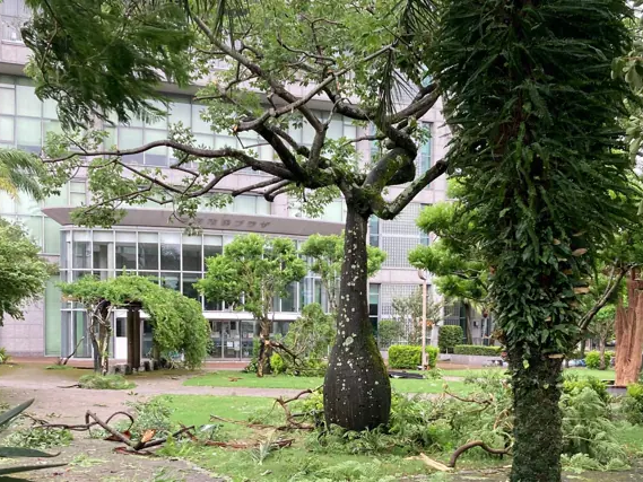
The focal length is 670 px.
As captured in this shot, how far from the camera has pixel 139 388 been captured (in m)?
19.2

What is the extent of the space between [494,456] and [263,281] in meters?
17.8

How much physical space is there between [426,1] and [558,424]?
4.27 m

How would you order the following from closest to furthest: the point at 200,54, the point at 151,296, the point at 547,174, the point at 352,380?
the point at 547,174 → the point at 352,380 → the point at 200,54 → the point at 151,296

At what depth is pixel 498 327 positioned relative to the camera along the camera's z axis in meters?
5.15

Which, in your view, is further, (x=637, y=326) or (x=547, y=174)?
(x=637, y=326)

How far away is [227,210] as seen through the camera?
109 ft

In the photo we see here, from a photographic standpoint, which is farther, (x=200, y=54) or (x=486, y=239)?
(x=200, y=54)

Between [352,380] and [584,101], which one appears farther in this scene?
[352,380]

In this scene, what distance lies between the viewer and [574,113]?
4.86 meters

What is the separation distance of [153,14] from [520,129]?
264 centimetres

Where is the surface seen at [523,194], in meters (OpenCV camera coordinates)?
(1.50, -0.34, 4.91)

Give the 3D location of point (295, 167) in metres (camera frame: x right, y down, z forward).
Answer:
(-0.39, -1.10, 10.02)

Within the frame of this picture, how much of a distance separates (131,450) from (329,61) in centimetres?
655

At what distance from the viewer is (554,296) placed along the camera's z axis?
4.88 m

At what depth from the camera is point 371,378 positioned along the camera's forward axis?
9889 millimetres

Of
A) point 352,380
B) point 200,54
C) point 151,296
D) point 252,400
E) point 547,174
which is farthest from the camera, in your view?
point 151,296

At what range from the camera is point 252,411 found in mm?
12967

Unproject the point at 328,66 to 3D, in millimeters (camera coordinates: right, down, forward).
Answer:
(109, -2781, 10642)

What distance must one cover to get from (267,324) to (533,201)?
20795 mm

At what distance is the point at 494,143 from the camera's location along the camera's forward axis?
5057 mm

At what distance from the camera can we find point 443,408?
10844 mm

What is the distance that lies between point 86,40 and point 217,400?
13124 millimetres
